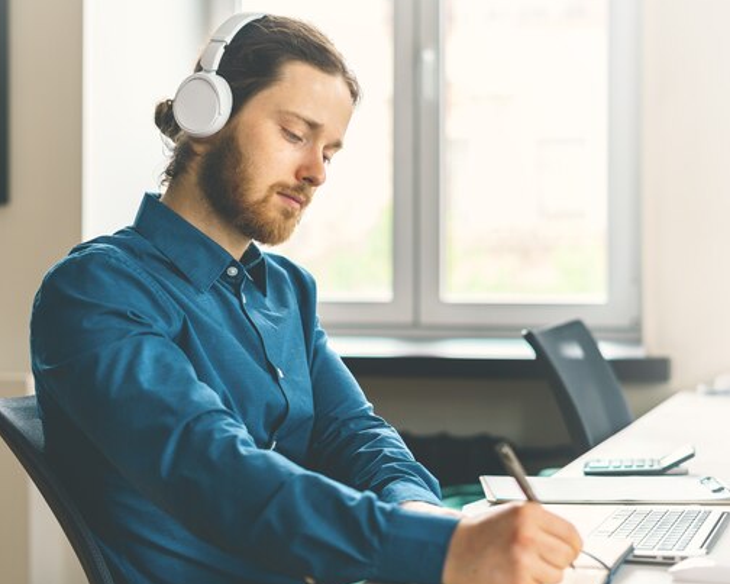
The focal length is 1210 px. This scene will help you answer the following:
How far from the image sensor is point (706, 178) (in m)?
2.94

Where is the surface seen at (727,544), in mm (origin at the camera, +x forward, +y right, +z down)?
(1279, 384, 267)

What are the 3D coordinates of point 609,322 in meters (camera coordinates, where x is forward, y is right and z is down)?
(3.20, 0.65, 0.08)

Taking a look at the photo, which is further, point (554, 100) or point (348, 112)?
point (554, 100)

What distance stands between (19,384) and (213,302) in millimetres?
1369

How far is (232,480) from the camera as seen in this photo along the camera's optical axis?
1175 mm

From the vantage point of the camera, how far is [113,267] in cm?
140

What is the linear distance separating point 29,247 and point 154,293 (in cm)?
159

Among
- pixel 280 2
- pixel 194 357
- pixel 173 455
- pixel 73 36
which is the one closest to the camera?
pixel 173 455

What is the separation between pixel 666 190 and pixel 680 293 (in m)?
0.26

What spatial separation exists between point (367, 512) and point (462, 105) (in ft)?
7.53

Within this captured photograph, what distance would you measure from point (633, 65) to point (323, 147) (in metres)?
1.78

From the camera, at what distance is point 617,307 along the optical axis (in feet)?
10.5

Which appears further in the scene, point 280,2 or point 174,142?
point 280,2

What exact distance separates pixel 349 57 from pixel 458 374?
1026 millimetres

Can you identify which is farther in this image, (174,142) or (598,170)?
(598,170)

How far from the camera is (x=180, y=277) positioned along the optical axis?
1.51 metres

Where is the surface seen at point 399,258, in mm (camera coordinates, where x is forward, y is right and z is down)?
(3313, 93, -91)

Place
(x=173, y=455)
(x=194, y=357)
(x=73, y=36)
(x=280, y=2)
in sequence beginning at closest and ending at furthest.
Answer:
(x=173, y=455)
(x=194, y=357)
(x=73, y=36)
(x=280, y=2)

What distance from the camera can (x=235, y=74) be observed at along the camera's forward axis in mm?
1601

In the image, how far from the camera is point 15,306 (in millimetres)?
2925

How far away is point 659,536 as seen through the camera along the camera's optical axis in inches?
51.0

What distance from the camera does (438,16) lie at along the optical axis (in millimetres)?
3282
